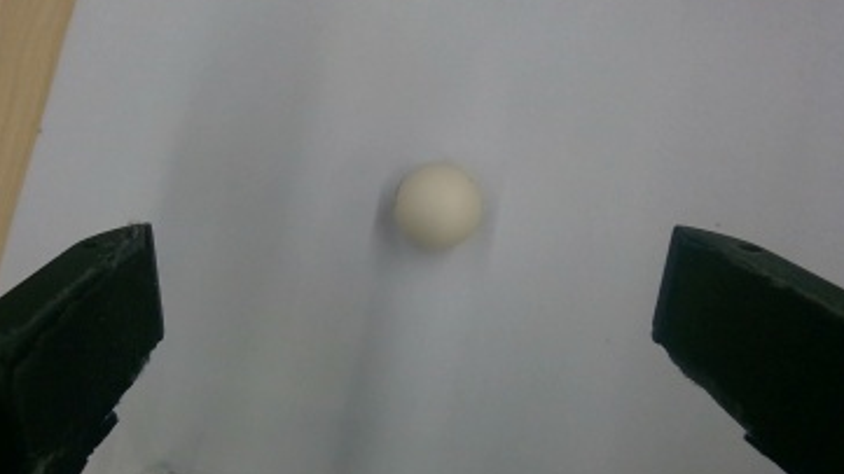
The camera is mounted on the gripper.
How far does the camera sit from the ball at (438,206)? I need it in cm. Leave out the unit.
21.9
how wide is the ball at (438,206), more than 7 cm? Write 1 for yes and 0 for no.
0
